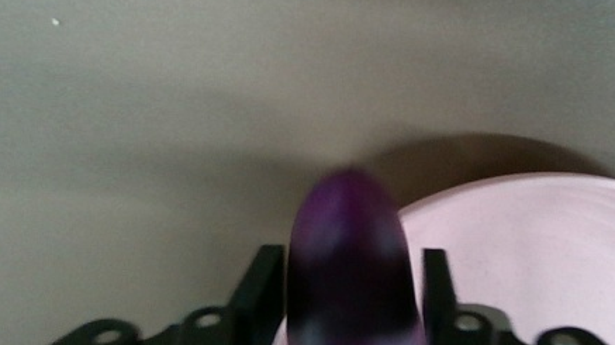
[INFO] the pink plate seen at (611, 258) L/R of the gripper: right
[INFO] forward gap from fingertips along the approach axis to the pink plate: 5 cm
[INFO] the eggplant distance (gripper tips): 3 cm
